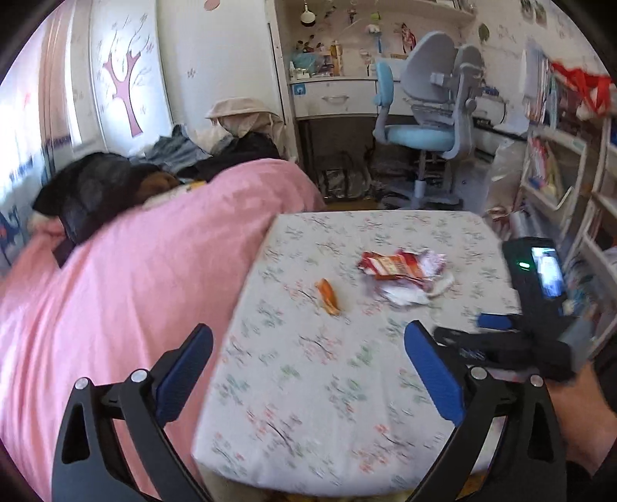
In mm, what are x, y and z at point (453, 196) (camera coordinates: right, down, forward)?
(791, -337, 1089)

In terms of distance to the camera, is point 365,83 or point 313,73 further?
point 313,73

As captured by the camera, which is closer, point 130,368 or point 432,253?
point 130,368

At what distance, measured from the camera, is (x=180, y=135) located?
91.2 cm

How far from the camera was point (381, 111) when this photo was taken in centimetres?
75.9

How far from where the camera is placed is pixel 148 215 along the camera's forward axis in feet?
1.817

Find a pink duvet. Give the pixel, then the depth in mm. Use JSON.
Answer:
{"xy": [116, 278], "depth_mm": 342}

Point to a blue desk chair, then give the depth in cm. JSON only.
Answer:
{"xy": [424, 135], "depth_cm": 72.6}

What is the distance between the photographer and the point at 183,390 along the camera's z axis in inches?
2.90

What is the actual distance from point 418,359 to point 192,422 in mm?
257

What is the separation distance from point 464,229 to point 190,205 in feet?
2.112

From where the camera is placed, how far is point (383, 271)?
0.315 m

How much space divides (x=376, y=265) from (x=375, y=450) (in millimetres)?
236

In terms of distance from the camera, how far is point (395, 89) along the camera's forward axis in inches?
35.62

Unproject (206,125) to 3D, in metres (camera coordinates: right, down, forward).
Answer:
(-0.552, -0.718, 1.052)

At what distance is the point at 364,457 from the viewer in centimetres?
16.4

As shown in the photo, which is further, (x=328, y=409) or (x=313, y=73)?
(x=313, y=73)

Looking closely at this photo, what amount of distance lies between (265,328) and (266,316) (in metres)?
0.022

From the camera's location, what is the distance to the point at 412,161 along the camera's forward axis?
4.806 feet
